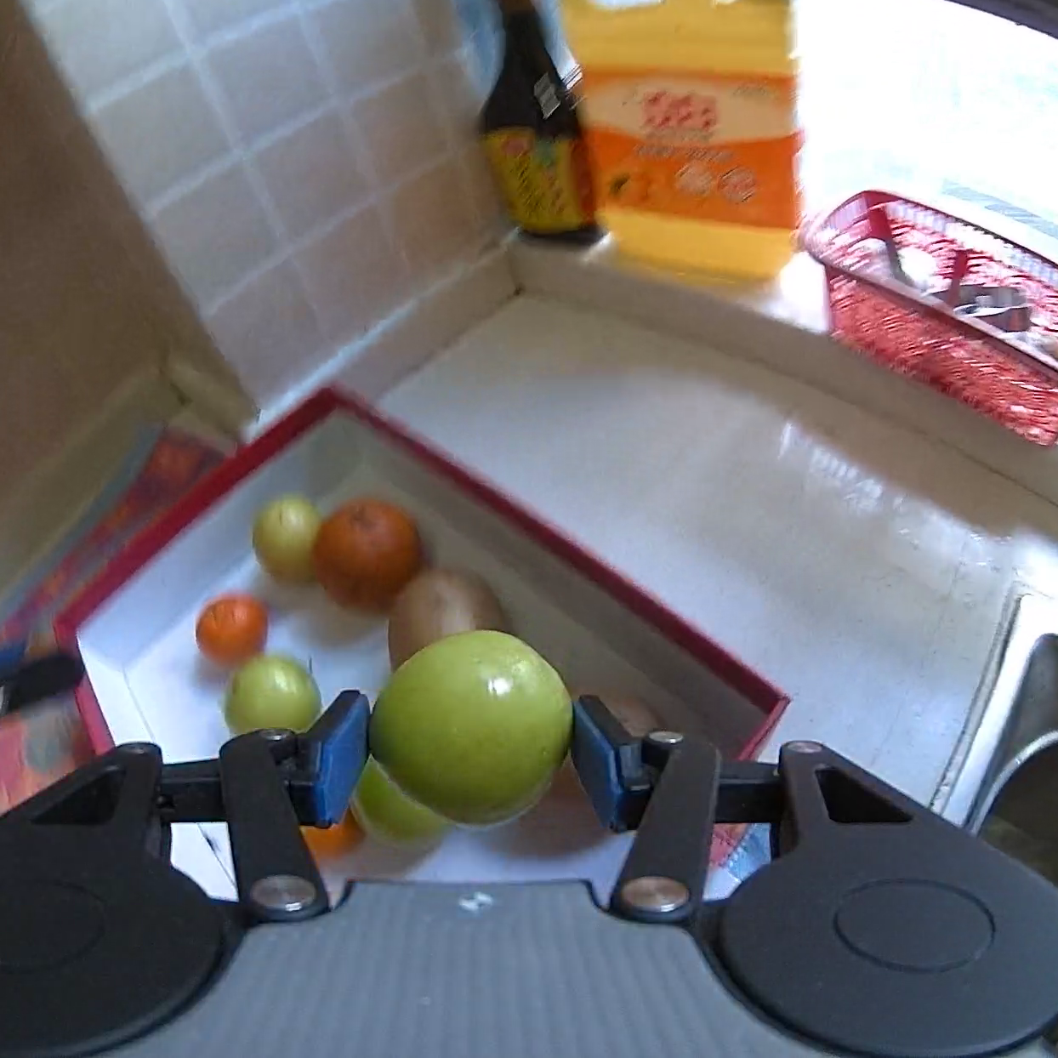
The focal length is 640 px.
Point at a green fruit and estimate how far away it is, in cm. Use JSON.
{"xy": [471, 725], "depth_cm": 11.8}
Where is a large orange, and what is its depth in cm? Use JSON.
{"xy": [367, 548], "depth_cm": 30.3}
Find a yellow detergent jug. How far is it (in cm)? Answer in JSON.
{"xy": [689, 76], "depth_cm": 27.1}
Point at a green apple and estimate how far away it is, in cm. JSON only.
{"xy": [391, 817], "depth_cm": 23.5}
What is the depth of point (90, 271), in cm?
42.4
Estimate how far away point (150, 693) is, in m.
0.344
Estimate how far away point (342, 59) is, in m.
0.305
